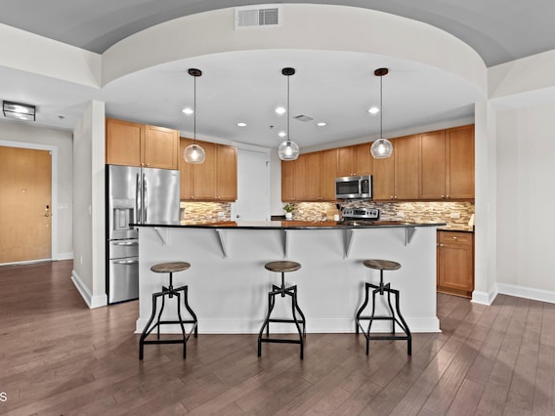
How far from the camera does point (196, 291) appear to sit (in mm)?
3005

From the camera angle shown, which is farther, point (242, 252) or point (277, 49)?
point (242, 252)

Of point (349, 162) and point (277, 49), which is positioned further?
point (349, 162)

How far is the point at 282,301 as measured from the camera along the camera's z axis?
2931 millimetres

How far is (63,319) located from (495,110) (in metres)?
6.19

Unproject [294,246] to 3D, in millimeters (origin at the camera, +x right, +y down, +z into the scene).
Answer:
(178, 396, 2949)

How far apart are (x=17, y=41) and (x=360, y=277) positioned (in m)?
4.17

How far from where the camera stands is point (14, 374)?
2.29m

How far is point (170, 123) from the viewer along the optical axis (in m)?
4.77

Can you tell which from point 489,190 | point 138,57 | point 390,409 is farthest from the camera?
point 489,190

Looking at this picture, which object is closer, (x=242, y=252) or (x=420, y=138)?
(x=242, y=252)

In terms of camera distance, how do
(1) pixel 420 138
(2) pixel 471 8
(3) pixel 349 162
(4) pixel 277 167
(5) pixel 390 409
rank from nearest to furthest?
(5) pixel 390 409 < (2) pixel 471 8 < (1) pixel 420 138 < (3) pixel 349 162 < (4) pixel 277 167

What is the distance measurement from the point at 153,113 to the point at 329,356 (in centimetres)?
389

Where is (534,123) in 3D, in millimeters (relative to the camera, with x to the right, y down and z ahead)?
(3527, -1156, 3829)

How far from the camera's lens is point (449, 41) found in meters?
2.89

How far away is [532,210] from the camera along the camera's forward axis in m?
3.87

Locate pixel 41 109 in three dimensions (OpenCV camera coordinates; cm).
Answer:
(-339, -141, 428)

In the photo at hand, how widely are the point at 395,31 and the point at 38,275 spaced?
21.4ft

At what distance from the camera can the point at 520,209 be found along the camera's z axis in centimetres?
396

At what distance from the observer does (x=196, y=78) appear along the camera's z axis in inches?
123

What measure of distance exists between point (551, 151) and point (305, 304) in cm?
386

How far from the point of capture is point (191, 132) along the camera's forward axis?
5.35 meters

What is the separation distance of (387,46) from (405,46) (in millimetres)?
197
